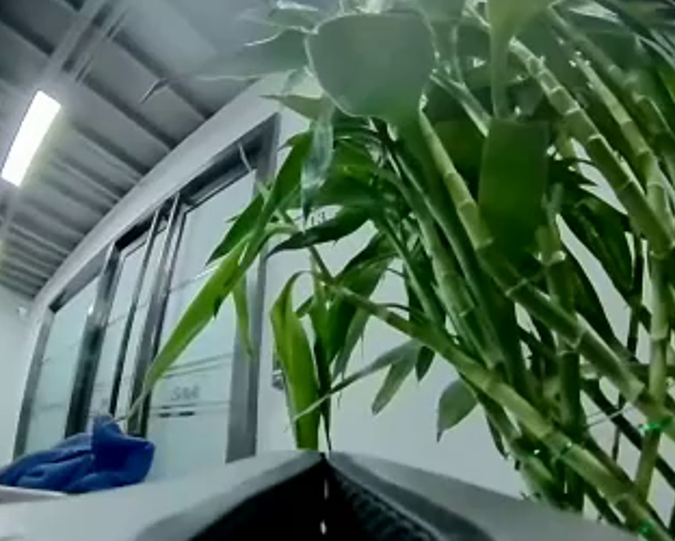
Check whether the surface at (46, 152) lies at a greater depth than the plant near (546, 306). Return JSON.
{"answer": true}
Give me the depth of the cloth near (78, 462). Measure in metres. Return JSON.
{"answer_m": 0.16}
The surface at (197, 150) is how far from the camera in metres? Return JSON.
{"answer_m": 2.11}
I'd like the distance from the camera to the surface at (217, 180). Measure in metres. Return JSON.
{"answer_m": 1.82}
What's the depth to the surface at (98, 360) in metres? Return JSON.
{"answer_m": 1.80}
